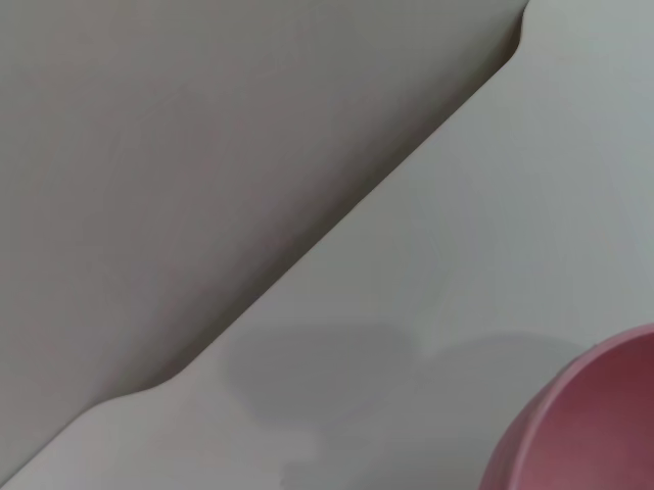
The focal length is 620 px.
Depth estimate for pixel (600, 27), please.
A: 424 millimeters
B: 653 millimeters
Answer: A
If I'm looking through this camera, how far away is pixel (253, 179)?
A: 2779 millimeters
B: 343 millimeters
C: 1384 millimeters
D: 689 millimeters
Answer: B
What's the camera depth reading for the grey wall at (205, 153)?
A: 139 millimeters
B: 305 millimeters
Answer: B
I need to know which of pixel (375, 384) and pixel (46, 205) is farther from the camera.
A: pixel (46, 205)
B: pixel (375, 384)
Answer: B
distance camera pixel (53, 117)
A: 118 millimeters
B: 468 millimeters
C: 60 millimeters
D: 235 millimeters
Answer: D
